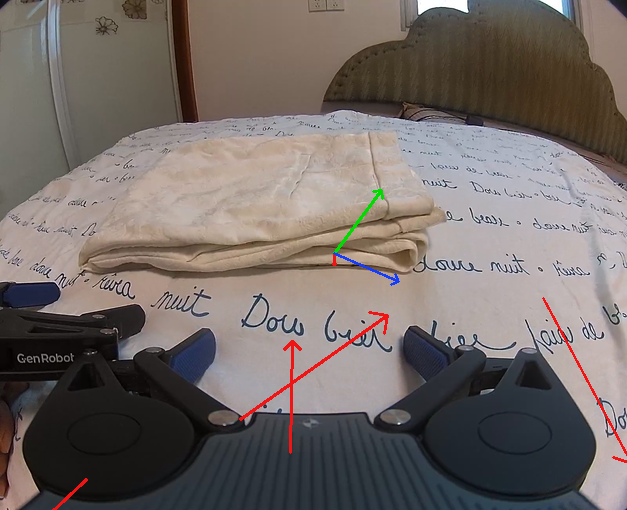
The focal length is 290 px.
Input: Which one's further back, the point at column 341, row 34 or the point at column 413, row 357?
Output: The point at column 341, row 34.
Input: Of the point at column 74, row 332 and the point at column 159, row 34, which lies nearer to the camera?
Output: The point at column 74, row 332.
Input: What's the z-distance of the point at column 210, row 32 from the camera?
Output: 1147 mm.
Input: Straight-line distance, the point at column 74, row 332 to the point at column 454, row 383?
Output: 141 mm.
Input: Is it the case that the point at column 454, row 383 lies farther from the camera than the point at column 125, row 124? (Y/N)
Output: N.
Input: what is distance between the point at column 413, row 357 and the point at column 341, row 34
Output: 1514 mm.
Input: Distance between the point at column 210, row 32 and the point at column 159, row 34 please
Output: 284 mm.
